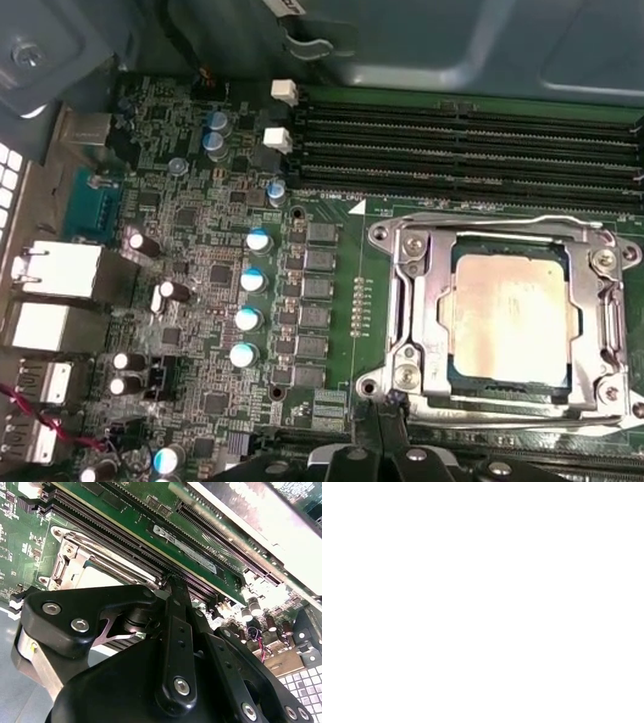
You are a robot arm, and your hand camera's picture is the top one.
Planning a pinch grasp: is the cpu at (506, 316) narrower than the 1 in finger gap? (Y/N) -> N
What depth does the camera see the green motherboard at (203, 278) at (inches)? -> 7.2 in
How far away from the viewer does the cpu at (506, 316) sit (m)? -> 0.169 m
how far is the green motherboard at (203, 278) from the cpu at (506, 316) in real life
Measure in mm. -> 112 mm
